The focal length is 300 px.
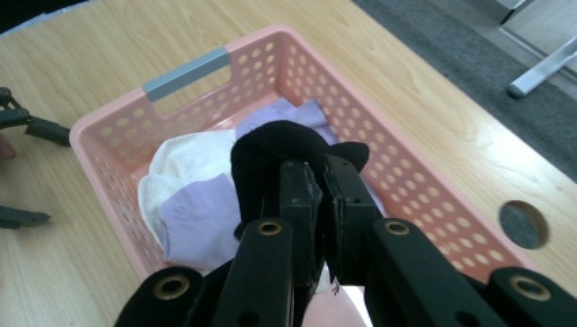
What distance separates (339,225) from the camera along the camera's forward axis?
78 millimetres

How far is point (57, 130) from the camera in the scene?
28.7 cm

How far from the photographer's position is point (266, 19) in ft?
1.31

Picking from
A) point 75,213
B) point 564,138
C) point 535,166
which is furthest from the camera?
point 564,138

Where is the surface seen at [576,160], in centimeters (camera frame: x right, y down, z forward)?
(102.0, -1.1, 104.1)

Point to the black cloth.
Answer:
[272, 154]

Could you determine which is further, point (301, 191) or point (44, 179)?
point (44, 179)

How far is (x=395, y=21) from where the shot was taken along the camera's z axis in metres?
1.30

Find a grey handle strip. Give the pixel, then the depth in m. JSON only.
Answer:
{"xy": [187, 74], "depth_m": 0.256}

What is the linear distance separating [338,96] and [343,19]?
0.20m

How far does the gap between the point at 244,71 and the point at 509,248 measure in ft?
0.86

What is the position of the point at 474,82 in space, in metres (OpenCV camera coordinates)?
(0.745, -0.323, 1.176)

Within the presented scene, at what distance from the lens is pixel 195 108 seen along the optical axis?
0.950 feet

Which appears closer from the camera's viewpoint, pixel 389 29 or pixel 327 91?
pixel 327 91

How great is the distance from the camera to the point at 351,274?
78mm

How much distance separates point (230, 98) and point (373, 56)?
0.20 meters

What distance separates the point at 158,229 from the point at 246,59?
0.17 metres

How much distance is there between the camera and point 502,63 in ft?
4.01

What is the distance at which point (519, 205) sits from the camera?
1.008ft
